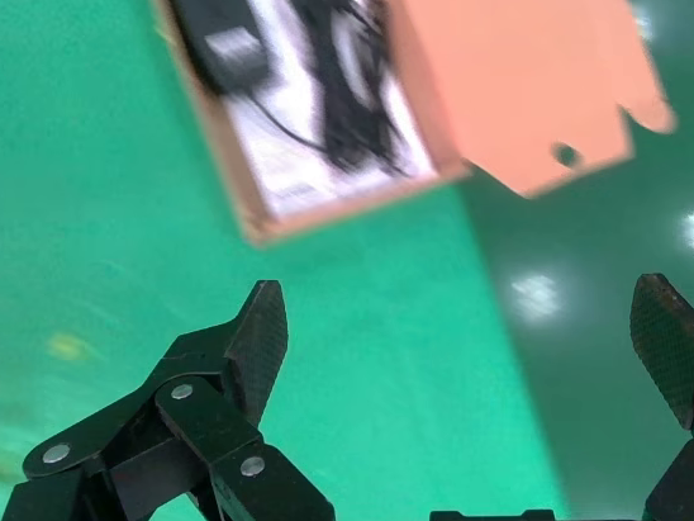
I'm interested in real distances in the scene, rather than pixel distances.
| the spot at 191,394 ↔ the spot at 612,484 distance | 47 centimeters |
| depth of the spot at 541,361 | 46 centimeters |
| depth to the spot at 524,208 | 49 centimeters |
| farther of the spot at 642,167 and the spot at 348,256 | the spot at 642,167 |
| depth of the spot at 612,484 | 45 centimeters |
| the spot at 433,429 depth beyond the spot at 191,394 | 33 centimeters |
